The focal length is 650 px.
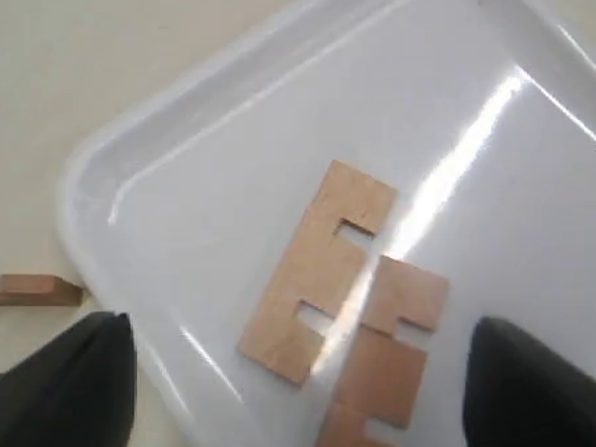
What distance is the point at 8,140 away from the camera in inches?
9.78

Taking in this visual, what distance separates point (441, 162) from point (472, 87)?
0.03 metres

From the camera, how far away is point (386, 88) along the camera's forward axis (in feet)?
0.80

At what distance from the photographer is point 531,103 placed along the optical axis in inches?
9.41

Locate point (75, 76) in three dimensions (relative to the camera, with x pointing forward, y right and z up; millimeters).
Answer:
(254, -86, 57)

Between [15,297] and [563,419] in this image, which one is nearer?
[563,419]

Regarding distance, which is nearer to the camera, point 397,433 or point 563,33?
point 397,433

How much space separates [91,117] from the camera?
0.25 meters

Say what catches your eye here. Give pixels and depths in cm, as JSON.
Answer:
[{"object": "tray", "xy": [574, 233], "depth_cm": 22.5}]

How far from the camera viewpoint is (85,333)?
0.342ft

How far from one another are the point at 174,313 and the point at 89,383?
12.7cm

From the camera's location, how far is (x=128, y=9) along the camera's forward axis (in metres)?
0.26

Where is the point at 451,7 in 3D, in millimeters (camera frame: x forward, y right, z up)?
(251, 59, 83)

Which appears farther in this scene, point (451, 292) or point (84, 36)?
point (84, 36)

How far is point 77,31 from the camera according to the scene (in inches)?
10.22

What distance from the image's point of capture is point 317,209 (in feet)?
0.76

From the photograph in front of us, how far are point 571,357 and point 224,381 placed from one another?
0.374 feet

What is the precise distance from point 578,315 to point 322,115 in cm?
11.3
